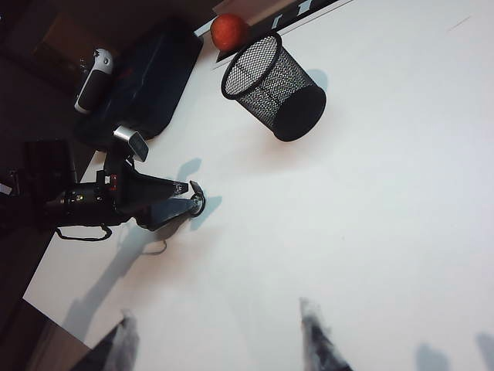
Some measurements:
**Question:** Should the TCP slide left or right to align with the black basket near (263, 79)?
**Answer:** right

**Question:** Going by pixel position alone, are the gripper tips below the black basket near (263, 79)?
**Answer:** yes

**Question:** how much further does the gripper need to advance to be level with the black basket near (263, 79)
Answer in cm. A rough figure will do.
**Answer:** 31

